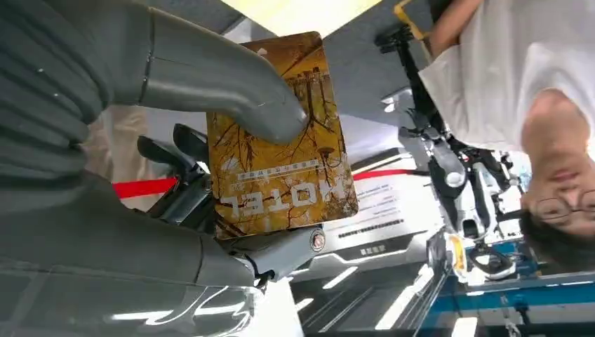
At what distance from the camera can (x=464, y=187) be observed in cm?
163.3

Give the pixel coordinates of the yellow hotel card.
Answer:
(281, 179)

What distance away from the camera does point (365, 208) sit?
7186 millimetres

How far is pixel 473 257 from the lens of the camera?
6.179ft

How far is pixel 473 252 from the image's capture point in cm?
189.2

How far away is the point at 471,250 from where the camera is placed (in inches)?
74.65
